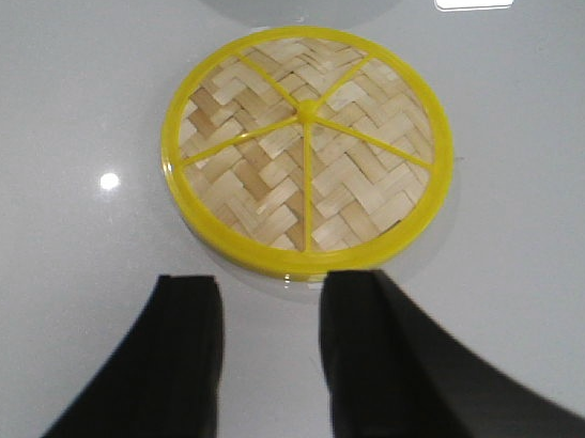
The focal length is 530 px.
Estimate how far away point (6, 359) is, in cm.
33.8
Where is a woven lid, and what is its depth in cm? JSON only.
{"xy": [307, 141], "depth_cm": 37.3}
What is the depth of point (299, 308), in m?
0.35
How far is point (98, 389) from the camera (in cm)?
8.2
